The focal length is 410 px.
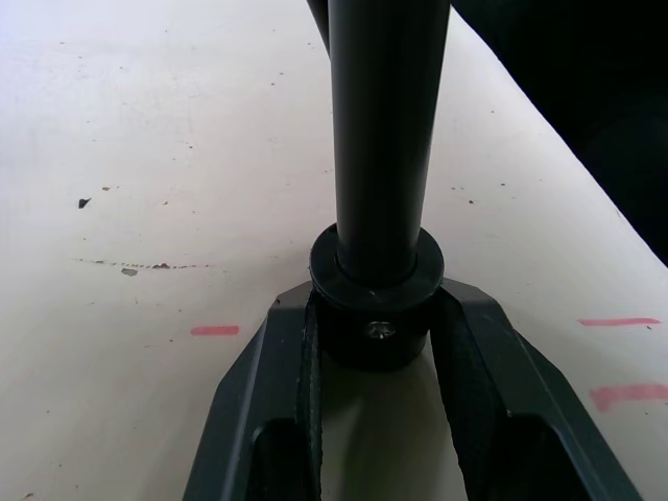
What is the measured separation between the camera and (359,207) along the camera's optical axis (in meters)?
0.069

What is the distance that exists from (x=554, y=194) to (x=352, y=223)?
9.1 cm

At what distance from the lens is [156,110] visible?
150mm

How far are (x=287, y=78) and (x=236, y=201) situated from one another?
0.075m

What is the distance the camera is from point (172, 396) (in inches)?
3.17

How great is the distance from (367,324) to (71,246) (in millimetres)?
82

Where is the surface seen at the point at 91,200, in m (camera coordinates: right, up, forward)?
(-0.071, 0.014, 0.118)

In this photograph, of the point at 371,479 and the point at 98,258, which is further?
the point at 98,258

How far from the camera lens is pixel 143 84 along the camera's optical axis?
0.533 feet

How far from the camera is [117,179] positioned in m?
0.124

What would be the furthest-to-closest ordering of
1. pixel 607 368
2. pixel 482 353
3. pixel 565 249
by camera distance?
1. pixel 565 249
2. pixel 607 368
3. pixel 482 353

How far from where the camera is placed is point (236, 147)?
13.7cm

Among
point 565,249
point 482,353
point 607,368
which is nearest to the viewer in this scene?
point 482,353

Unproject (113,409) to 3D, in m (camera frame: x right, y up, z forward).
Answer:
(-0.043, -0.031, 0.079)

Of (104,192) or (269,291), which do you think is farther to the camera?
(104,192)

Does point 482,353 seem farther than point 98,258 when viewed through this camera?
No

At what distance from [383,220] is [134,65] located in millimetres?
157

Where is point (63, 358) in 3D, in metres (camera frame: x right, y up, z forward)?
(-0.057, -0.023, 0.085)

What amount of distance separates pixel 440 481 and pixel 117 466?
5.8cm

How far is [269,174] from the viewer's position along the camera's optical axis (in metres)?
0.129

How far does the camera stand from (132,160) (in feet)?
0.427

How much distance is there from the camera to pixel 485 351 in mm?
65

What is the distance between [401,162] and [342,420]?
0.050 meters
